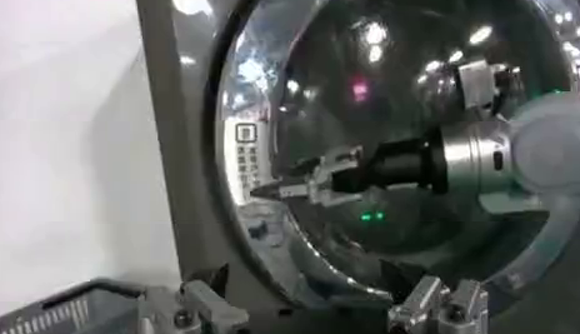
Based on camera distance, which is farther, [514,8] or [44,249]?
[44,249]

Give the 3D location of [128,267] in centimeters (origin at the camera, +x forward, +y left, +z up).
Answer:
(108.9, 43.1, -26.6)

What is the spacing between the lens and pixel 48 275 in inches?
40.82

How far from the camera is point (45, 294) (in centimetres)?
103.4

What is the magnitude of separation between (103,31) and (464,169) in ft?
3.35

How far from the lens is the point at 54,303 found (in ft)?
3.06

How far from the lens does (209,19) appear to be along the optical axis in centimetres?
49.3

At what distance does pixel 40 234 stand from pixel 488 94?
1.08 metres

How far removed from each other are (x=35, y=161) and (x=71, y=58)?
0.906ft

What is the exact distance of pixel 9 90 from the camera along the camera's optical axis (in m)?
1.01

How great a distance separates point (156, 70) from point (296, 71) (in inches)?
6.81

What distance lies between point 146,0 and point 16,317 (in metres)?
0.76

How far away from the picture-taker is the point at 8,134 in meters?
1.01

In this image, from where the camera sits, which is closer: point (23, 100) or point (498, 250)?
point (498, 250)

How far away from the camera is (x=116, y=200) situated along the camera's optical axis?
108.1 centimetres

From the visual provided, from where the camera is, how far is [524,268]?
58.7 cm

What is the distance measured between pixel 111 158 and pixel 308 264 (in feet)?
2.45

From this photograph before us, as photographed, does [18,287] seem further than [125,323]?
Yes

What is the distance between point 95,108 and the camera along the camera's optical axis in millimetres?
1064

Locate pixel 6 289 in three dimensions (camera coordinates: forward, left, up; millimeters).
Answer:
(1013, 705, -305)

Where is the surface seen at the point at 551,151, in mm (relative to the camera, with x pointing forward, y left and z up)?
(315, -201, 11)
